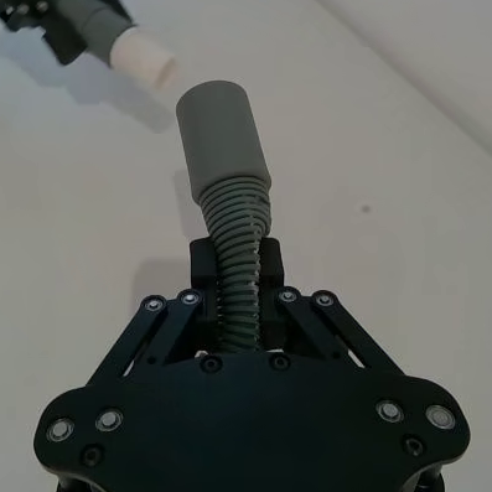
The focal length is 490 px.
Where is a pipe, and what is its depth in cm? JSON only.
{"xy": [238, 226], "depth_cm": 16.8}
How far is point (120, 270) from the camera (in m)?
0.27
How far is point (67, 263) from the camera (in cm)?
26.6
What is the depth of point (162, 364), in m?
0.13
